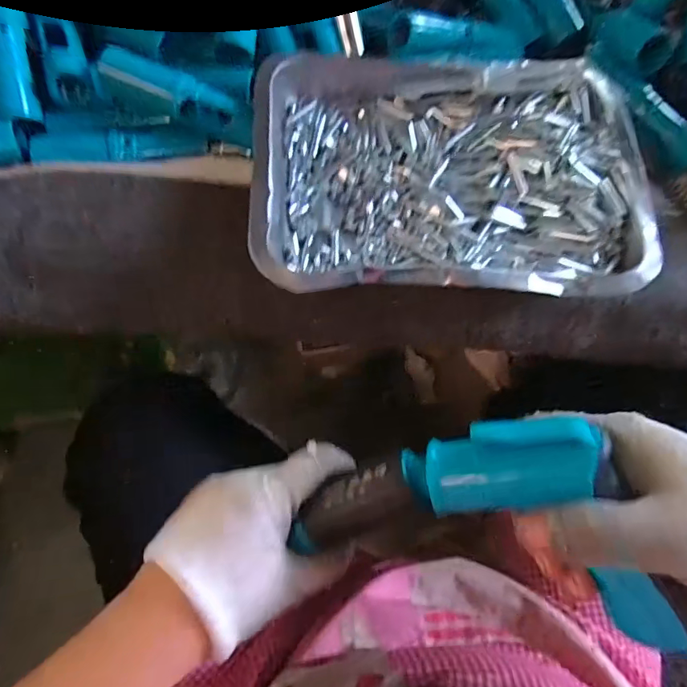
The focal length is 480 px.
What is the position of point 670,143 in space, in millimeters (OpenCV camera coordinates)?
(247, -151, 363)

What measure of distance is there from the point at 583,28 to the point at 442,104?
0.167 m

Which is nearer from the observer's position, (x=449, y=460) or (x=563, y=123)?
(x=449, y=460)

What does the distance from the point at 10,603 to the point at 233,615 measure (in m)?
0.776

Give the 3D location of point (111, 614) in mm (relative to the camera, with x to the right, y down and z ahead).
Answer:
(-118, 137, 243)

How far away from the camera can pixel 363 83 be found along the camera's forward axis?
13.80 inches

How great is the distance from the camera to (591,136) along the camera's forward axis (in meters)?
0.332

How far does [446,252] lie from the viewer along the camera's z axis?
0.309 m

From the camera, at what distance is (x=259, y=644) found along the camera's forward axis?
37.1 cm

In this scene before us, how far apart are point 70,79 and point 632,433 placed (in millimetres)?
401

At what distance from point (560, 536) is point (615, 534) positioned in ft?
0.063

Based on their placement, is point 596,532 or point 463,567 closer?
point 596,532

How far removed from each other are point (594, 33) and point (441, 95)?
0.549 feet

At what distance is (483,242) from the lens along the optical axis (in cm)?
31.5

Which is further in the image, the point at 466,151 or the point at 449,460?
the point at 466,151

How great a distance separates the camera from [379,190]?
32.7 centimetres

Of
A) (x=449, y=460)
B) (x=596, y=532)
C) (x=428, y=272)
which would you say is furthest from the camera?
(x=428, y=272)

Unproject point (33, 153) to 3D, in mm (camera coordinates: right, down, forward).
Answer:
(-210, -129, 326)

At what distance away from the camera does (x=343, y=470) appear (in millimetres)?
254

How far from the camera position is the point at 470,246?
0.313 metres

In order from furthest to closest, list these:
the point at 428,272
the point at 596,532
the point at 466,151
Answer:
the point at 466,151 → the point at 428,272 → the point at 596,532

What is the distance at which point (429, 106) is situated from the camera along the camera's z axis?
1.108 ft

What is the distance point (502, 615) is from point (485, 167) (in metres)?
0.349
